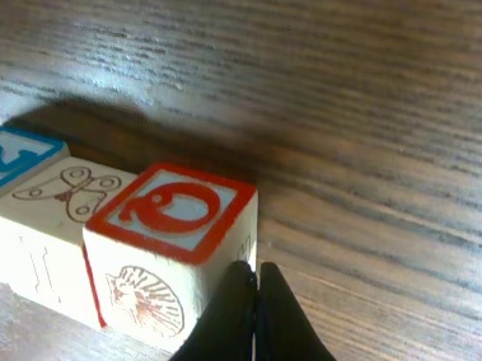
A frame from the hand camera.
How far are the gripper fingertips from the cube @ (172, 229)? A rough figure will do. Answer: 2 cm
